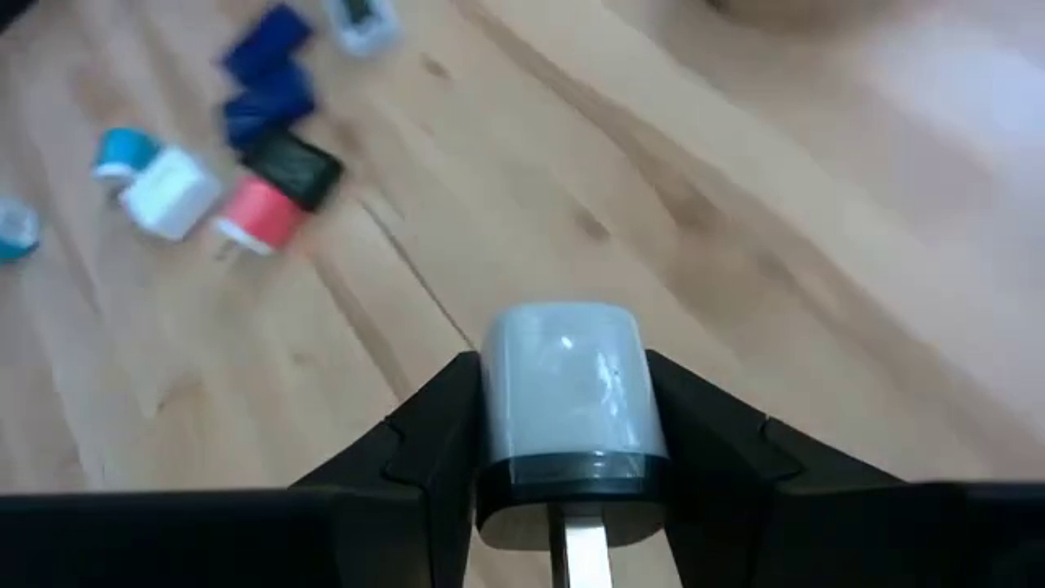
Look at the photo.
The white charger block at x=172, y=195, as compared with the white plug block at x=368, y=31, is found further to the left in the image.
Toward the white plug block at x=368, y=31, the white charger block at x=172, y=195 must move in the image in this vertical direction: up.
